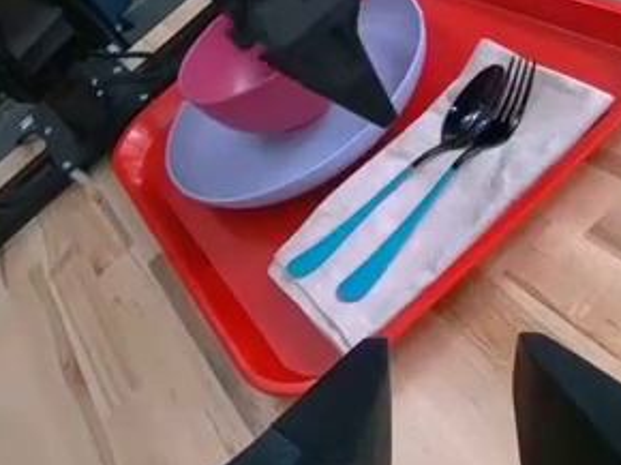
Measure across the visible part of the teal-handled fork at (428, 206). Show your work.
Real size ≈ 20.0 cm
Edge pixels: (356, 301), (535, 68)
Size in pixels = √((535 - 356)² + (301 - 68)²) = 294 px
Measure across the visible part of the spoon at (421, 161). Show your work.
Real size ≈ 18.8 cm
Edge pixels: (311, 273), (504, 78)
Size in pixels = √((504 - 311)² + (273 - 78)²) = 274 px
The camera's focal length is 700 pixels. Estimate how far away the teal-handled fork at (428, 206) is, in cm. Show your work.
Distance = focal length × real size / size in pixels = 700 × 20.0 / 294 = 47.6 cm
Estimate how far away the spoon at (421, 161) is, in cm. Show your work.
Distance = focal length × real size / size in pixels = 700 × 18.8 / 274 = 48.0 cm
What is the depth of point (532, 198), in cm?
41.2
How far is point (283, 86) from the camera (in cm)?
49.0
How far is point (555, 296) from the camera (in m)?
0.391
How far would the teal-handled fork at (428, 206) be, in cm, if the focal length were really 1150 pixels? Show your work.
Distance = focal length × real size / size in pixels = 1150 × 20.0 / 294 = 78.2 cm
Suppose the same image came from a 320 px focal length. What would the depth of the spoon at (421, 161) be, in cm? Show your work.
Distance = focal length × real size / size in pixels = 320 × 18.8 / 274 = 22.0 cm
